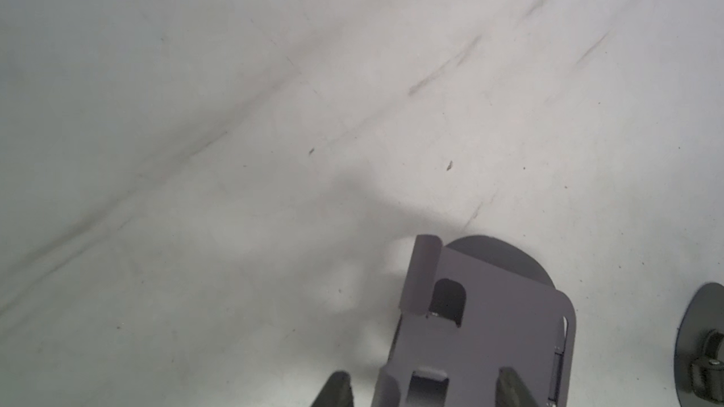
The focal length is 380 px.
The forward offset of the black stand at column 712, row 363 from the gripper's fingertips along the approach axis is 82 mm.
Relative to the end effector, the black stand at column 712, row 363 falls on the right.
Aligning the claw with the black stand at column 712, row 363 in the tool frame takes 168 mm to the right and 97 mm down.
